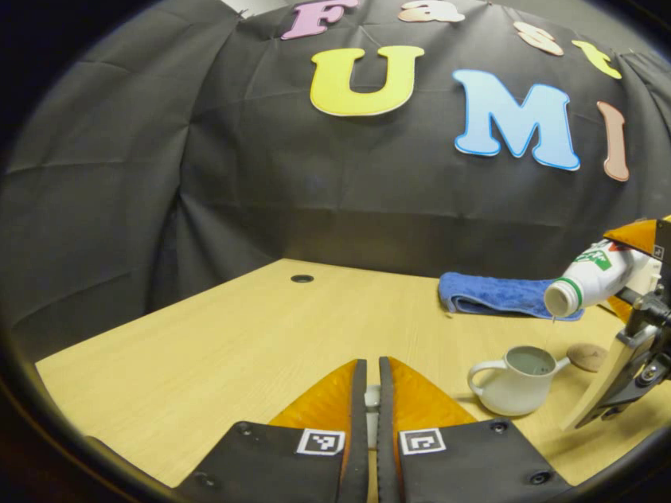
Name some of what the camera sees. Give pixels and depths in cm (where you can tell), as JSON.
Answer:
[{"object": "teapot lid", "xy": [373, 396]}, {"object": "wooden table", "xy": [240, 341], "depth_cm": 35.7}, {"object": "round wooden coaster", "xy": [586, 355]}, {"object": "folded blue cloth", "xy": [494, 296], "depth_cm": 47.7}, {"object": "white water bottle", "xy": [589, 280]}, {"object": "white teapot", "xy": [513, 390], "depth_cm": 17.2}]

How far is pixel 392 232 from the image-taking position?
29.26 inches

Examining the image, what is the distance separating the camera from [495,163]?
59.5cm

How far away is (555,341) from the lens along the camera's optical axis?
307 millimetres

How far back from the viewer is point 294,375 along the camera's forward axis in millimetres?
284

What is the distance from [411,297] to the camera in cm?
58.6

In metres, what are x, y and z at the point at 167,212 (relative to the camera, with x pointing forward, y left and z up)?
(0.838, 0.664, 0.169)

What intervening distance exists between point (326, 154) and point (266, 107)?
0.31 meters

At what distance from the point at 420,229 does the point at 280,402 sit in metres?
0.63

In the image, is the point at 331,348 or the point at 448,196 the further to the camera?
the point at 448,196

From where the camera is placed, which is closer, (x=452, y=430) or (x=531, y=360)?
(x=452, y=430)

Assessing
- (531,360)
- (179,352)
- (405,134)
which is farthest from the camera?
(405,134)

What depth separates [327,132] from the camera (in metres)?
0.72

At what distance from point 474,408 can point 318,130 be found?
2.765 feet

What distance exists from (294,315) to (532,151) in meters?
0.81

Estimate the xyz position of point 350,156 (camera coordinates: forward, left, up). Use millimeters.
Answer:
(724, -37, 322)

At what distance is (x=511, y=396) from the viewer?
0.560ft

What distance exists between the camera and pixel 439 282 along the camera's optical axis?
656 mm
